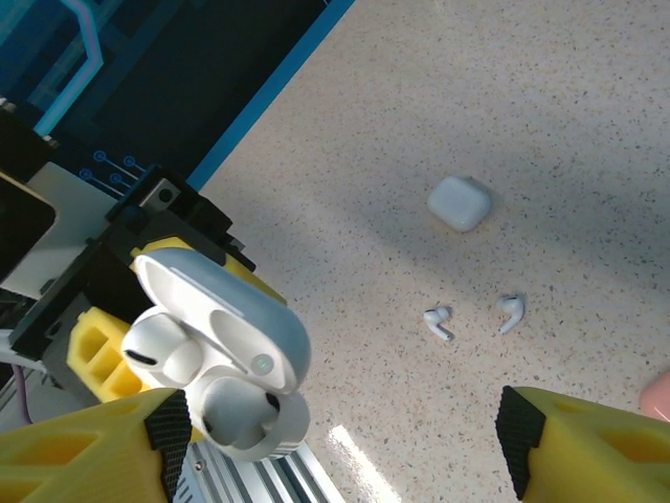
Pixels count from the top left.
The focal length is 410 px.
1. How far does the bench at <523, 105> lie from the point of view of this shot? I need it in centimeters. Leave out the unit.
42.2
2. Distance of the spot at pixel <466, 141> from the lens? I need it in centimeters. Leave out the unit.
44.1
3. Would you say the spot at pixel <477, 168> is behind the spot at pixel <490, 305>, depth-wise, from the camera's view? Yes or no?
Yes
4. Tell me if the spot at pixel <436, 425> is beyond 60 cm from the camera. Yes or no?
No
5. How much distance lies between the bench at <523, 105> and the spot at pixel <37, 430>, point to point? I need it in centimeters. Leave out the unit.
46.8
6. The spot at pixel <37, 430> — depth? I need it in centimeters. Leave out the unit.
6.9
